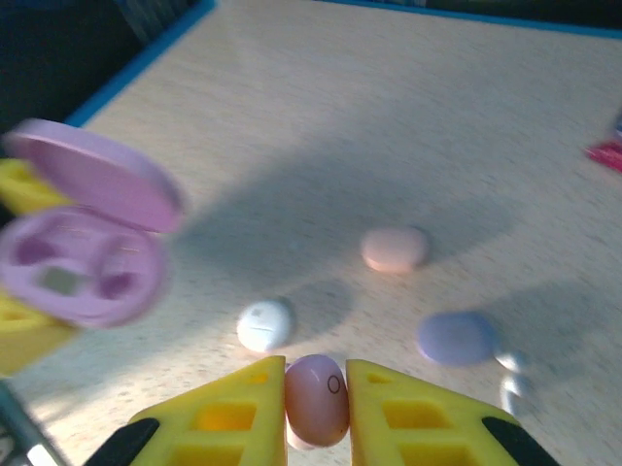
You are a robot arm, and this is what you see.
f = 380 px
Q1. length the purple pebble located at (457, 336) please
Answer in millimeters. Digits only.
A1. 61

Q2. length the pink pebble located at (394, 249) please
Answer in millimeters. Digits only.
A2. 61

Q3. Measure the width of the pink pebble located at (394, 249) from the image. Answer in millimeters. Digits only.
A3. 43

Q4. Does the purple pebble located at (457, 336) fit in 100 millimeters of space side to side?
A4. yes

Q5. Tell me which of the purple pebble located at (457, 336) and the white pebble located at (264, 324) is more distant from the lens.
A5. white pebble

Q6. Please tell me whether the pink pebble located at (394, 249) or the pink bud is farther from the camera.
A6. pink pebble

